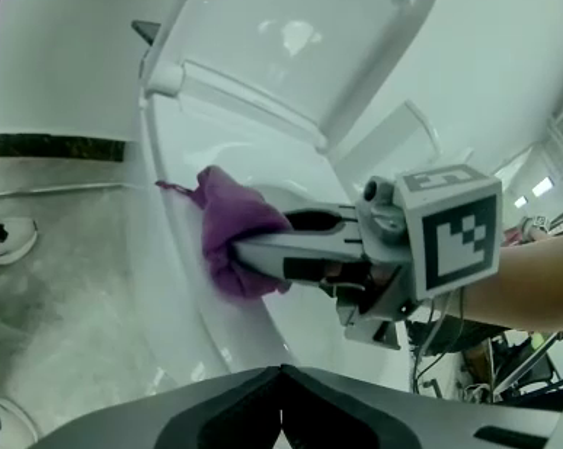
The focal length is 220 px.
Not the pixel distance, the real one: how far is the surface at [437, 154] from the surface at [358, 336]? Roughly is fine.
98 centimeters
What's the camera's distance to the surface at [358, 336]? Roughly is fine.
18 centimeters
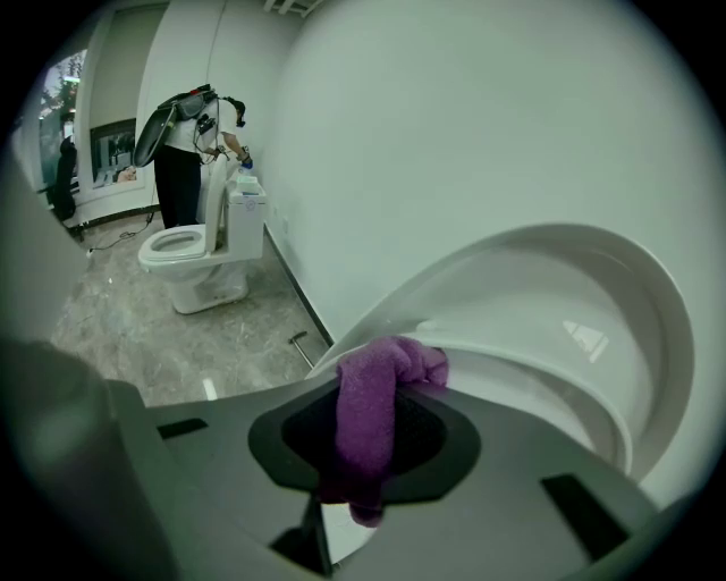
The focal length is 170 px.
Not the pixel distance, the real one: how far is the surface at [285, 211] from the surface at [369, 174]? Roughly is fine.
91 centimeters
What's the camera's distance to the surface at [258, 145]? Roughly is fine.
167 centimeters
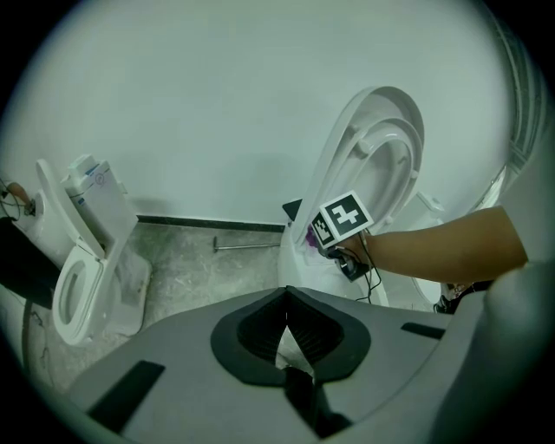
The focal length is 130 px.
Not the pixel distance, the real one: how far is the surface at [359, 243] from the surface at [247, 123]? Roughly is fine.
61 centimeters
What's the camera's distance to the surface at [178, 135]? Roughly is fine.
46 centimeters
